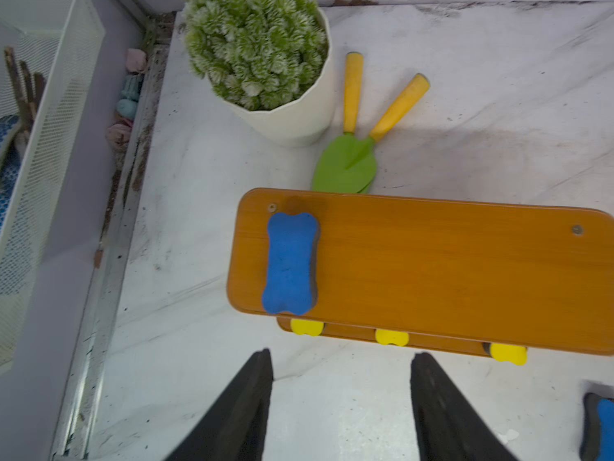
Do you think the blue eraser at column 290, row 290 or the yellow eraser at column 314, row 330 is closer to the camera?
blue eraser
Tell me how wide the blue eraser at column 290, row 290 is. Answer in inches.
1.4
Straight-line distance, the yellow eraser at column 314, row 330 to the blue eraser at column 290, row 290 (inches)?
5.7
